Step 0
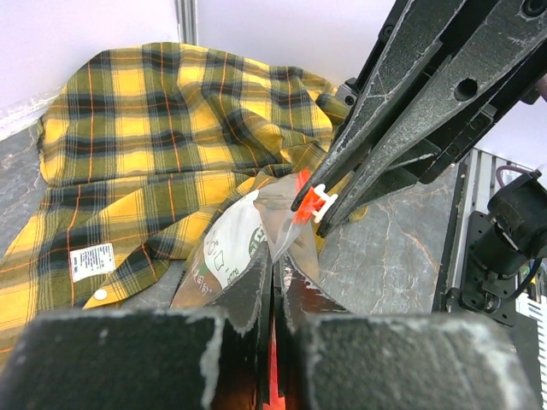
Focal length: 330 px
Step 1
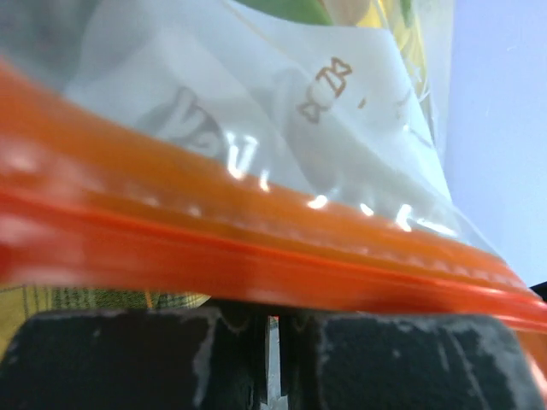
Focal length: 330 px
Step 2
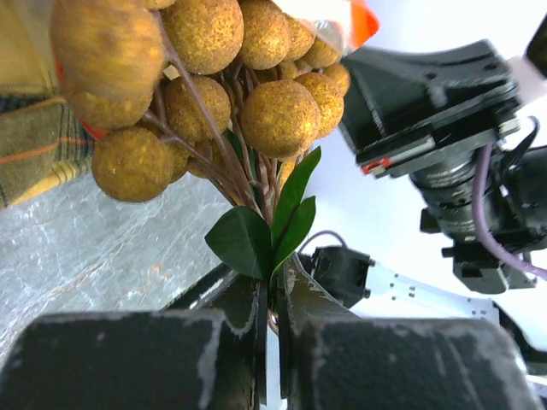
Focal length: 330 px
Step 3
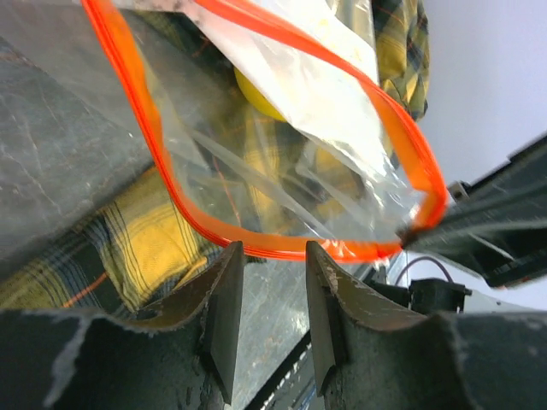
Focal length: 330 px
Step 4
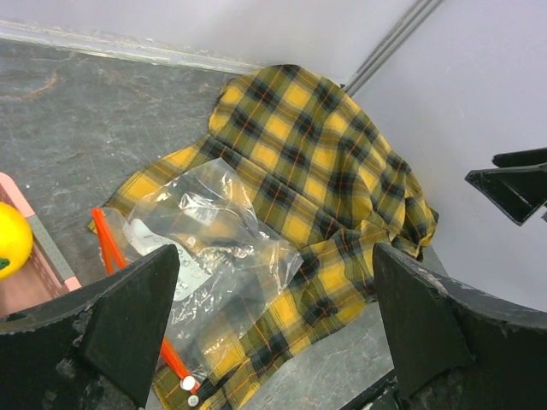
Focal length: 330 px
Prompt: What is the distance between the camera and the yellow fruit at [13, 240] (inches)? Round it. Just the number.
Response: 12

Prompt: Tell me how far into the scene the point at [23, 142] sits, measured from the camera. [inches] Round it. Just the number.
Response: 18

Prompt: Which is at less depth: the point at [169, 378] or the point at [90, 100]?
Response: point at [169, 378]

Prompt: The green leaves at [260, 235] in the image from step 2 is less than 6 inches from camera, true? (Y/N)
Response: Y

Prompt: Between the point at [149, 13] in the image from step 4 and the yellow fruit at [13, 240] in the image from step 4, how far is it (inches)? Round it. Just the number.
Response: 19

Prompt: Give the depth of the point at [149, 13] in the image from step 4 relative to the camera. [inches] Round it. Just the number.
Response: 24

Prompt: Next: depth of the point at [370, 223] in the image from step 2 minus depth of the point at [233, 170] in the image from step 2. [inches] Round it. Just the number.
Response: 26

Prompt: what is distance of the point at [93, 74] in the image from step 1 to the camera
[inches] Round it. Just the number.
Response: 6

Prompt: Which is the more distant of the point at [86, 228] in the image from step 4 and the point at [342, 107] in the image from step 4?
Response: point at [342, 107] in the image from step 4

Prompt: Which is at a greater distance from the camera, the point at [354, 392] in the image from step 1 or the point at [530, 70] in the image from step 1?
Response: point at [530, 70] in the image from step 1

